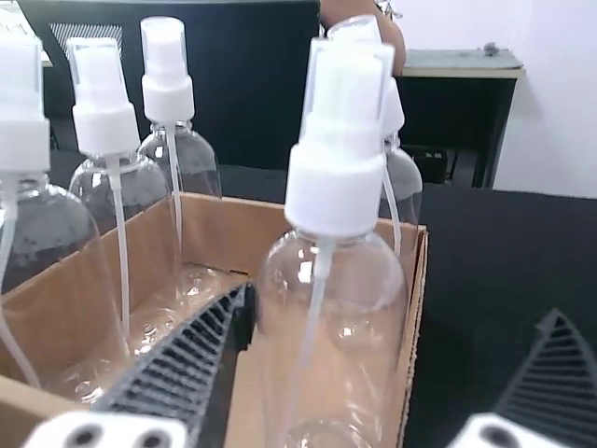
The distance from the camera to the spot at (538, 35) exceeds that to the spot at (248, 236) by 113 centimetres.
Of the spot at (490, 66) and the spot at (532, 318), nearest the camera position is the spot at (532, 318).
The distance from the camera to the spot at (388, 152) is 16 centimetres.
